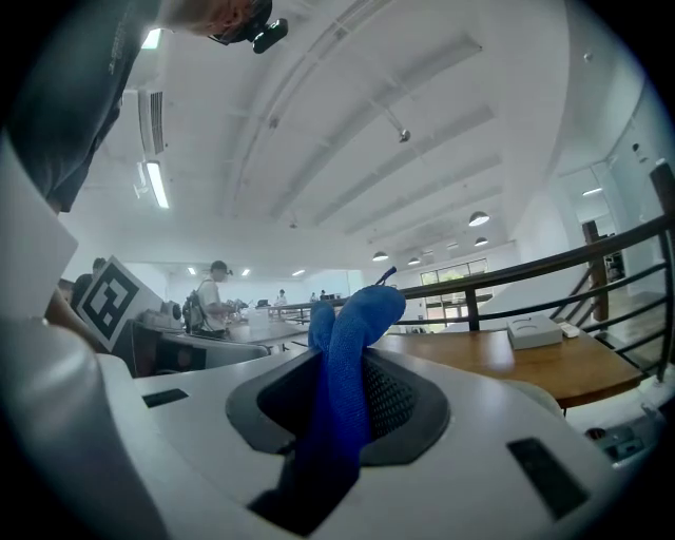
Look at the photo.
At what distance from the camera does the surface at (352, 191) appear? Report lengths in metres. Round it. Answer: 3.8 m.
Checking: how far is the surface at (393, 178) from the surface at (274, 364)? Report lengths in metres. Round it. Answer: 4.2 m.
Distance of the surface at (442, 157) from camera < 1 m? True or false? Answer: False.
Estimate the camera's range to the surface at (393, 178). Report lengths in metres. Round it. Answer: 3.4 m.
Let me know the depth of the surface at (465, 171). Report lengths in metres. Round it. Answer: 2.9 m.
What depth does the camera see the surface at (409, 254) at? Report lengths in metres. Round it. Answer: 6.1 m.
